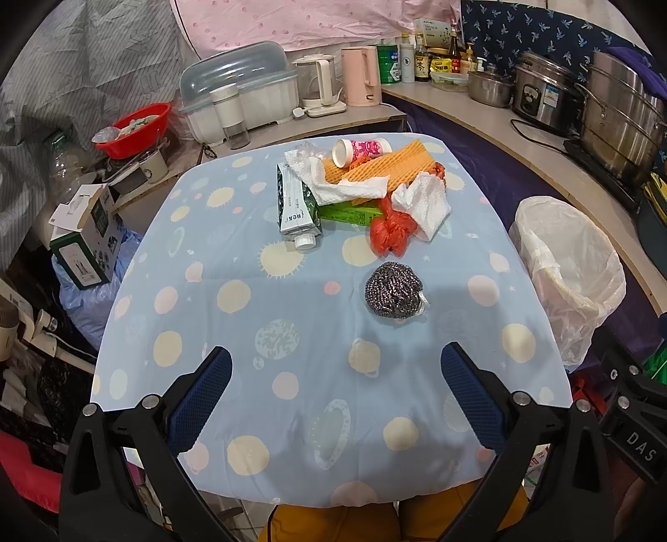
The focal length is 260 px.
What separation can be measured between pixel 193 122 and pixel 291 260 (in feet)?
2.189

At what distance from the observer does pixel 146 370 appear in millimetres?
252

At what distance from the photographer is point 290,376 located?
245 mm

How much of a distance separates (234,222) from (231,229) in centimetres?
1.7

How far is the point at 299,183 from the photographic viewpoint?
0.330m

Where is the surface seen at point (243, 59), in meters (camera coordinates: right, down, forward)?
(-0.297, -0.689, 0.586)

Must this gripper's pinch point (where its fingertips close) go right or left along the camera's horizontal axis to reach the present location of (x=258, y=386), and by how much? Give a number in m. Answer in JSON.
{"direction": "left", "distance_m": 0.079}

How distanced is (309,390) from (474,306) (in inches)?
8.27

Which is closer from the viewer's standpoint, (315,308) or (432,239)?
(315,308)

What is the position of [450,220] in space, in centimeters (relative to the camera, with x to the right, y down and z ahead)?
(17.9, -7.7, 36.3)

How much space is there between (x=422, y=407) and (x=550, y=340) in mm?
196

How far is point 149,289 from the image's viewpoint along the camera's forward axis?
1.097 ft

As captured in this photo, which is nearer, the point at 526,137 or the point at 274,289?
the point at 274,289

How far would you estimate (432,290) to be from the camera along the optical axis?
11.49 inches

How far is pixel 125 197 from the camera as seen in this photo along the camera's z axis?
64.3 centimetres

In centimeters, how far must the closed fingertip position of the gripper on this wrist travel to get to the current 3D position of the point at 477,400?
7.8

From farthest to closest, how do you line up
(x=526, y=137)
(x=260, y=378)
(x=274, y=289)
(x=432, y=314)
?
(x=526, y=137)
(x=274, y=289)
(x=432, y=314)
(x=260, y=378)

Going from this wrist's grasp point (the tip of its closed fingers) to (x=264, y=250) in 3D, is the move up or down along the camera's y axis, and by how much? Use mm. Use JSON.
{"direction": "up", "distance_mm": 63}

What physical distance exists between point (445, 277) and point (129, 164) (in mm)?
937

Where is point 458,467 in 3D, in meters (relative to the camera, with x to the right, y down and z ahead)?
(0.118, 0.187, 0.169)

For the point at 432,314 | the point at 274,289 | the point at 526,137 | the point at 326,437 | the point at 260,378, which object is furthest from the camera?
the point at 526,137

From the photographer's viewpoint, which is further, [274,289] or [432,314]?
[274,289]

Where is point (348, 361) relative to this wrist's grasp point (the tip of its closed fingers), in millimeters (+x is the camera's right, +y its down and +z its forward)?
(14, 58, 120)

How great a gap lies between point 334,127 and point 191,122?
0.465 m

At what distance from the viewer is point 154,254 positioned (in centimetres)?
38.4

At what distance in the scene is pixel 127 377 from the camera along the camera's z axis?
244mm

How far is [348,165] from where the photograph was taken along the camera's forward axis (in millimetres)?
402
